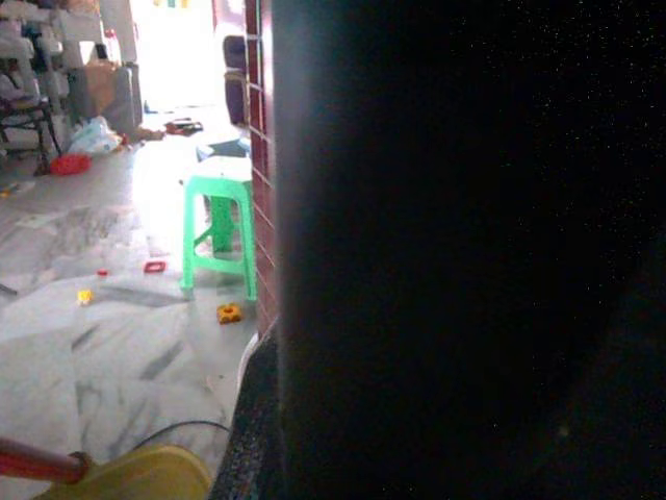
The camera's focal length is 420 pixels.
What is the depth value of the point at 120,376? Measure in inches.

It's 42.3 inches away.

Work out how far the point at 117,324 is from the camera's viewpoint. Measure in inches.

Approximately 49.4 inches.

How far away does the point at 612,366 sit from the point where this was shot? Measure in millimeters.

It's 61 millimeters away.

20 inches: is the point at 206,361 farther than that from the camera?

yes

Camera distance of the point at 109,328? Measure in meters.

Somewhere near 1.238 meters.

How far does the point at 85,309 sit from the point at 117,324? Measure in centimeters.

That's roughly 14.0 centimeters.

